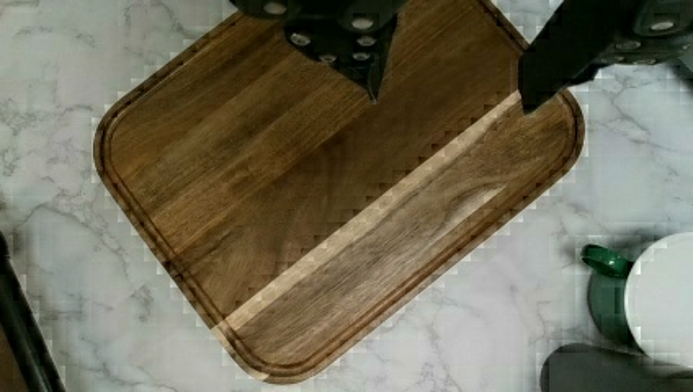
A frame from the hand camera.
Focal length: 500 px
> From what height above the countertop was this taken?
The lens's height over the countertop is 474 millimeters.
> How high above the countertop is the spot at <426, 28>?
Relative to the countertop, the height of the spot at <426, 28> is 17 millimeters.
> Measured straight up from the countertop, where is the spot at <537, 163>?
Measured up from the countertop, the spot at <537, 163> is at 17 millimeters.
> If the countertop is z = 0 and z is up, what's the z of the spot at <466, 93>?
Relative to the countertop, the height of the spot at <466, 93> is 19 millimeters.
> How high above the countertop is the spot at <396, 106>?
Measured up from the countertop, the spot at <396, 106> is at 18 millimeters.
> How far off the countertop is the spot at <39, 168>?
Relative to the countertop, the height of the spot at <39, 168> is 0 millimeters.
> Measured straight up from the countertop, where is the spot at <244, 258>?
Relative to the countertop, the height of the spot at <244, 258> is 15 millimeters.
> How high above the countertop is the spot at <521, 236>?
Relative to the countertop, the height of the spot at <521, 236> is 0 millimeters.
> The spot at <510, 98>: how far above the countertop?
Measured up from the countertop, the spot at <510, 98> is at 20 millimeters.
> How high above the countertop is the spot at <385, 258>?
The spot at <385, 258> is 15 millimeters above the countertop.
